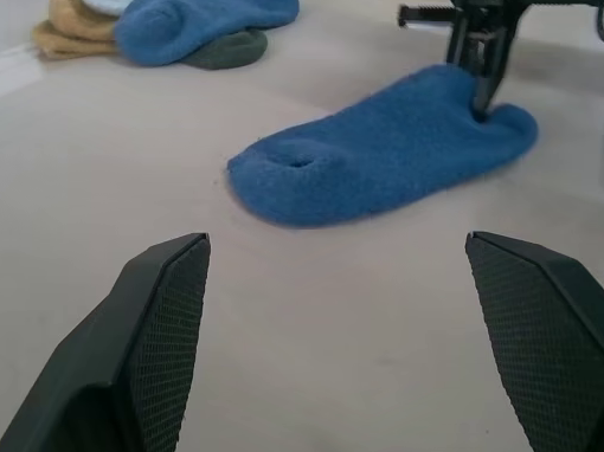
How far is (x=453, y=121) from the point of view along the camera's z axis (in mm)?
248

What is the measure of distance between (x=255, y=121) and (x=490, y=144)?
0.425ft

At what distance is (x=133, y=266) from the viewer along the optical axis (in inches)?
3.10

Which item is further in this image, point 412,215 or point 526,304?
point 412,215

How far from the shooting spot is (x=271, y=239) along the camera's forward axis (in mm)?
193

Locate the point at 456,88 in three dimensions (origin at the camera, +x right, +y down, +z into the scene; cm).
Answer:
(8.8, -7.9, 26.1)

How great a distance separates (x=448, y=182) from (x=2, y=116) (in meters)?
0.253

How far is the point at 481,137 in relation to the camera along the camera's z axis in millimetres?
248

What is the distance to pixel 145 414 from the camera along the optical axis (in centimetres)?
6.4

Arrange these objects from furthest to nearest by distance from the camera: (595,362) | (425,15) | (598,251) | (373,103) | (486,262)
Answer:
(425,15) > (373,103) > (598,251) > (486,262) > (595,362)

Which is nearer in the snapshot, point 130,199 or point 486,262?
point 486,262

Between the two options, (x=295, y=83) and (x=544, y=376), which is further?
(x=295, y=83)

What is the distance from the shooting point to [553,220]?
210 mm

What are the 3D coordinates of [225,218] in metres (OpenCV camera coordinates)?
(-0.033, -0.003, 0.202)

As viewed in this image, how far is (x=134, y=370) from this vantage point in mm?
61

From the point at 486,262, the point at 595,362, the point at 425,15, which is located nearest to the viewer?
the point at 595,362

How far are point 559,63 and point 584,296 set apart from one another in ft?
1.092

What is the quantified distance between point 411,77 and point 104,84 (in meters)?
0.194

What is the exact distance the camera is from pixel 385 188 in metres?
0.212

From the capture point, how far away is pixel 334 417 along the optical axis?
13.8 centimetres

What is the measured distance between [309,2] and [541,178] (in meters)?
0.284

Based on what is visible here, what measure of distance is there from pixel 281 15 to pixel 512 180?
0.237m

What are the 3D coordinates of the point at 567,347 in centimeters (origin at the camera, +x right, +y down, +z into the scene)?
(3.9, 1.8, 6.8)
